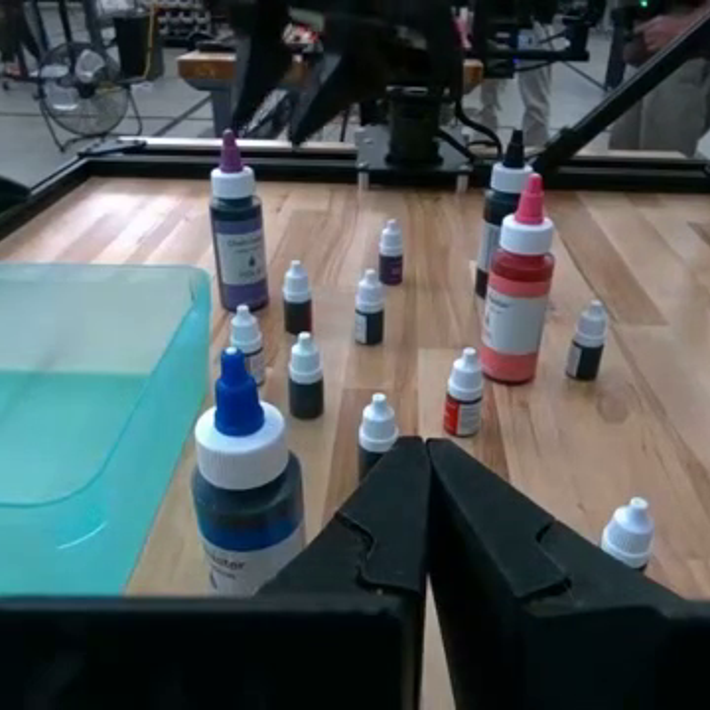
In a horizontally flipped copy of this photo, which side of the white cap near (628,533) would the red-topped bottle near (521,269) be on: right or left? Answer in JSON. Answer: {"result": "right"}
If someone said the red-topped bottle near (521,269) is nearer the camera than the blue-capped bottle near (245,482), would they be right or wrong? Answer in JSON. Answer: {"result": "wrong"}
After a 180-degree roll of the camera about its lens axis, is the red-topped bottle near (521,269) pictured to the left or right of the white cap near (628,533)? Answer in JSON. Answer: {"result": "right"}
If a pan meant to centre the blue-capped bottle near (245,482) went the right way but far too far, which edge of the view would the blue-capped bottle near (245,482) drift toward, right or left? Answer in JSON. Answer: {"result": "right"}
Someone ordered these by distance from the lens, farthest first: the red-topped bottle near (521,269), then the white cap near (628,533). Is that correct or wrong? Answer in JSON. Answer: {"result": "correct"}
